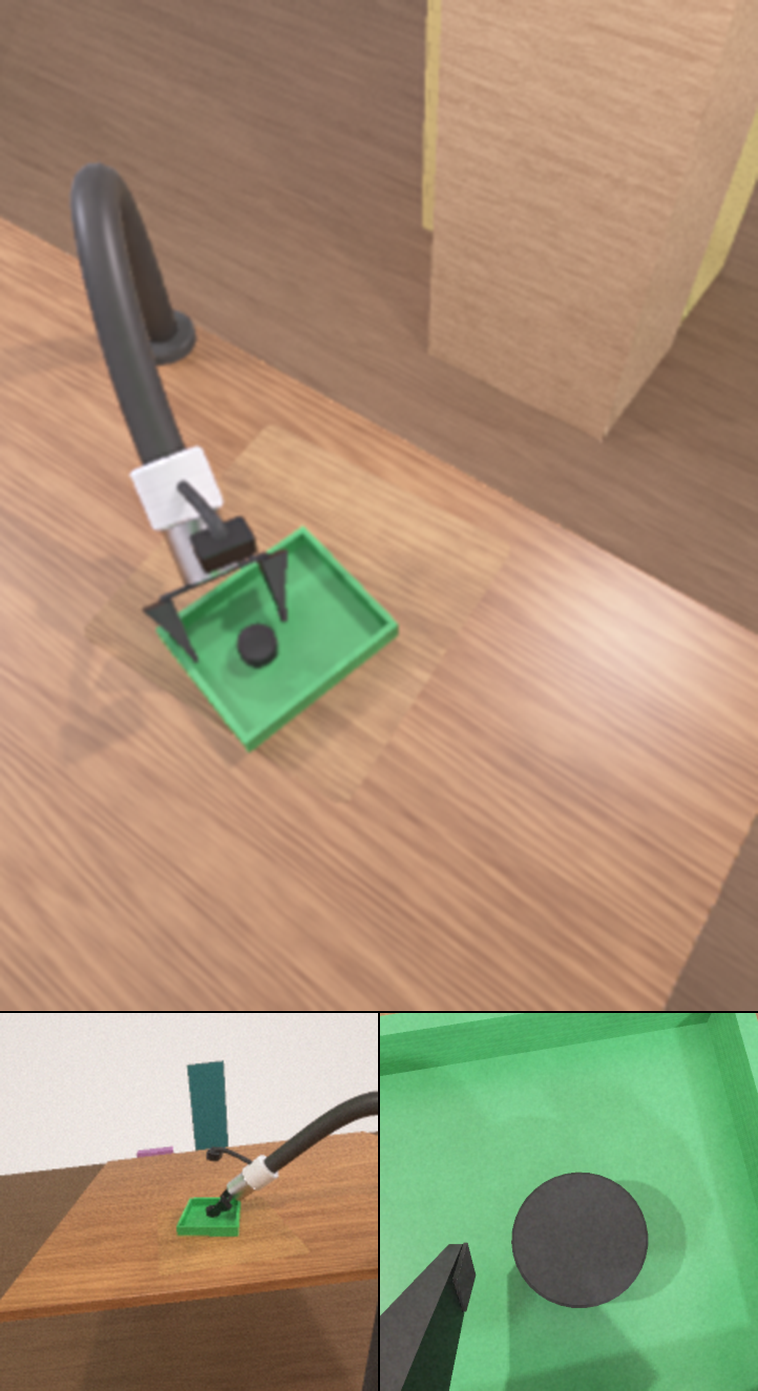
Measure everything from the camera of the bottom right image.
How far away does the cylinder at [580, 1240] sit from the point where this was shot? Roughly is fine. 152 mm
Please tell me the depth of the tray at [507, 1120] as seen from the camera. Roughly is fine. 182 mm
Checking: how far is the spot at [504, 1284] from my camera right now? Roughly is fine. 171 mm
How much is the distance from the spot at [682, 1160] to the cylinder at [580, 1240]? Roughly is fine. 55 mm
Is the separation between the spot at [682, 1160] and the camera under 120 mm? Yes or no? No
